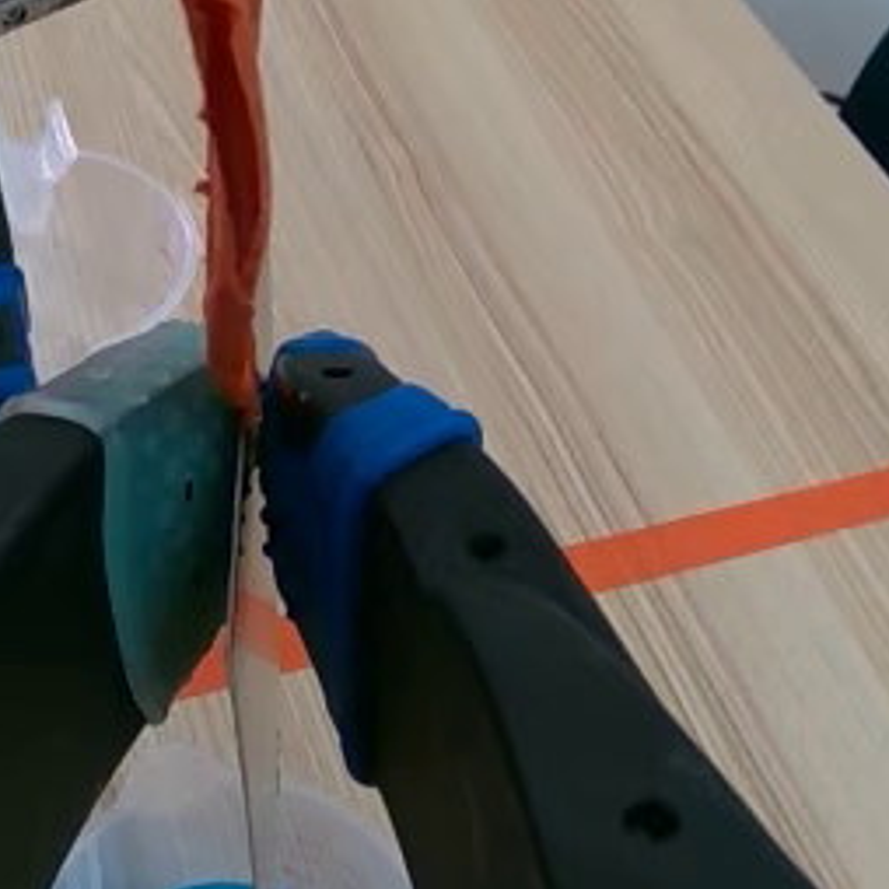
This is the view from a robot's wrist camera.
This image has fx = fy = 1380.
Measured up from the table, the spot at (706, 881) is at thirty-four centimetres.
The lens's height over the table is forty centimetres.
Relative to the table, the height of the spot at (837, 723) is zero centimetres.
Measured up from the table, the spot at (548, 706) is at thirty-three centimetres.
